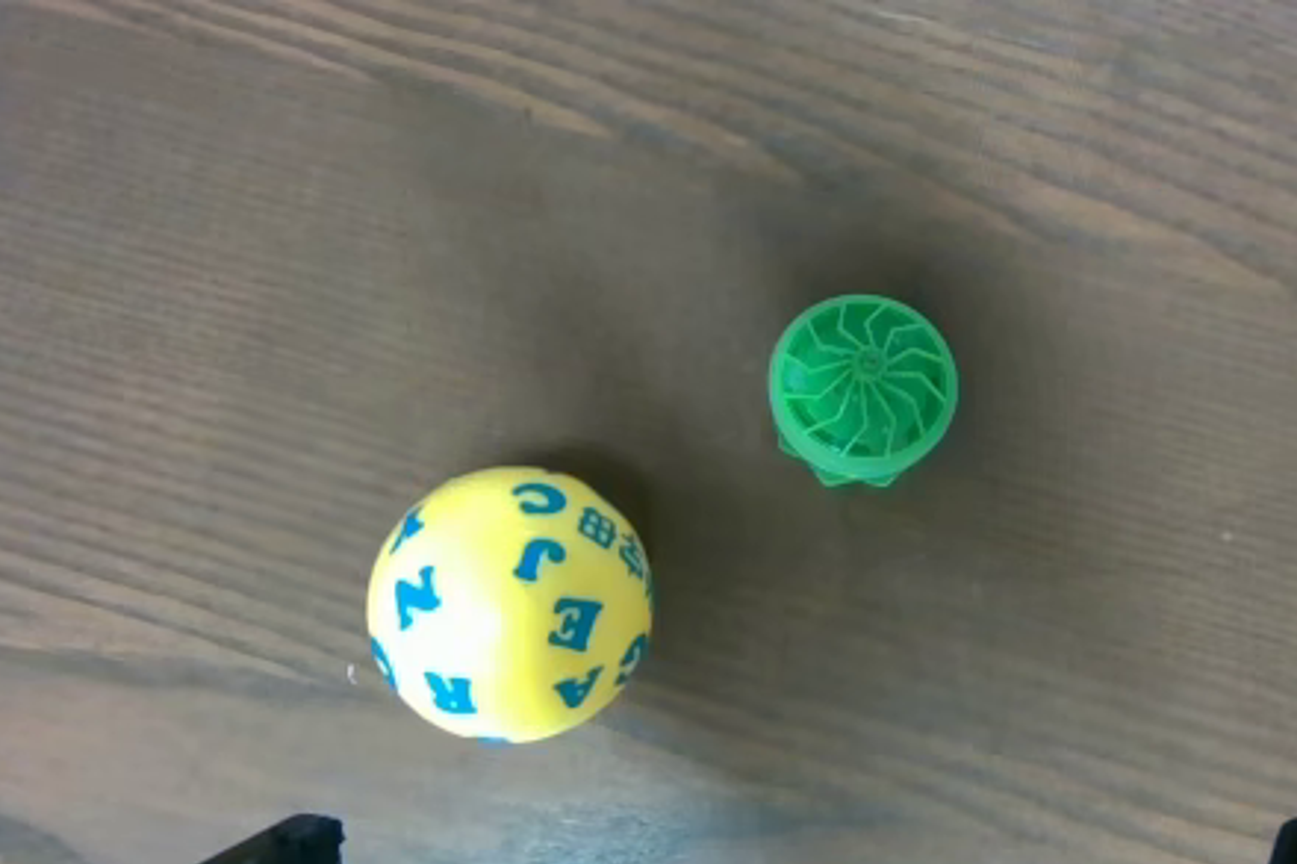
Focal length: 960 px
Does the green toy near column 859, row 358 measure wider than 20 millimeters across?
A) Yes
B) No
A

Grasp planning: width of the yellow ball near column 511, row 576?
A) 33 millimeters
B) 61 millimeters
B

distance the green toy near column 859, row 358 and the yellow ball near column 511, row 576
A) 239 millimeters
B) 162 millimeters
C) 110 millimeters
C

